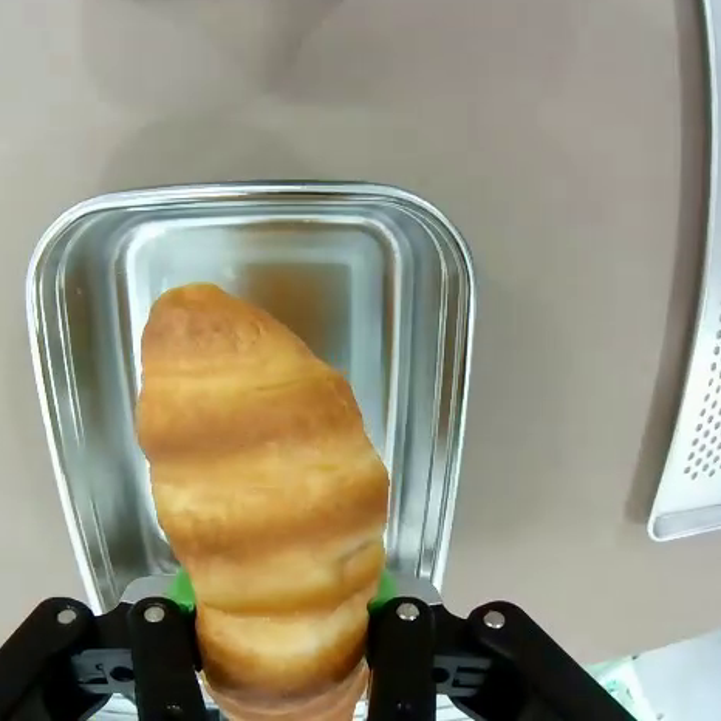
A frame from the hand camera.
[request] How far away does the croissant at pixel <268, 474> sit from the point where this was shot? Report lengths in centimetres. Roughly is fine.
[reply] Roughly 10 centimetres.
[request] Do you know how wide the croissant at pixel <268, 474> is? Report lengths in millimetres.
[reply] My estimate is 44 millimetres.
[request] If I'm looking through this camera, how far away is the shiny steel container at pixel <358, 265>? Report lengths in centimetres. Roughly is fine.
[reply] About 20 centimetres.
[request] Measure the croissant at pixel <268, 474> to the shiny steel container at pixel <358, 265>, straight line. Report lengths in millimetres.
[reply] Approximately 116 millimetres.
